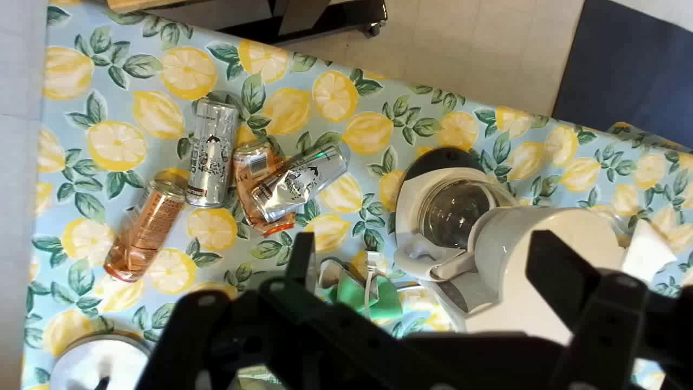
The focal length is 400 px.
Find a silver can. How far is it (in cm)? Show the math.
Location: (215, 114)
Endpoints: (206, 207), (218, 102)
Span in the image = √((218 − 206)² + (207 − 102)²) = 106 px
Real span ≈ 15.3 cm
Distance from the camera = focal length × real span ÷ span in the image = 400 × 15.3 ÷ 106 = 57.7 cm
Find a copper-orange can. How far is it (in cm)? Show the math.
Location: (150, 220)
Endpoints: (118, 278), (170, 182)
Span in the image = √((170 − 118)² + (278 − 182)²) = 109 px
Real span ≈ 16.2 cm
Distance from the camera = focal length × real span ÷ span in the image = 400 × 16.2 ÷ 109 = 59.4 cm
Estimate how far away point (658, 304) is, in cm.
11.4
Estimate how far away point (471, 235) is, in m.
0.543
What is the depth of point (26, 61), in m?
1.195
